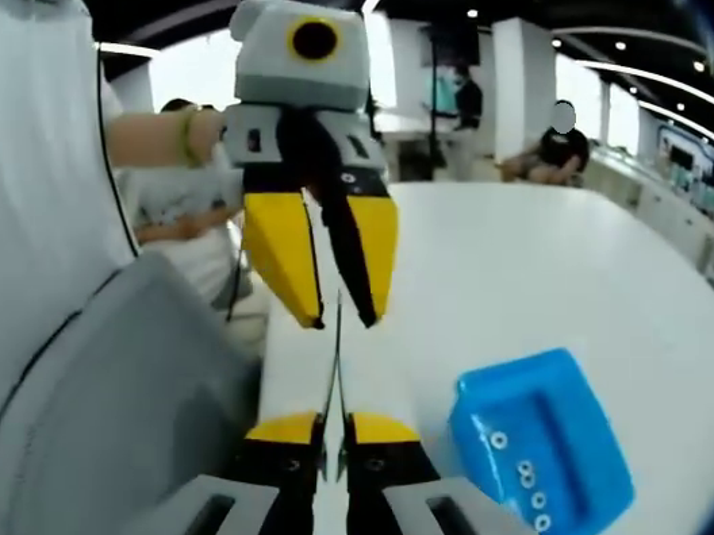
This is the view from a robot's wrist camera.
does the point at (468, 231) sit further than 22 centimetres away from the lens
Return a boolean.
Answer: true
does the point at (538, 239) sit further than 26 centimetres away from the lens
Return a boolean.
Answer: true
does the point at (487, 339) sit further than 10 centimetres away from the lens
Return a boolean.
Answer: true
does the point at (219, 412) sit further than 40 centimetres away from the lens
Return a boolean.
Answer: false
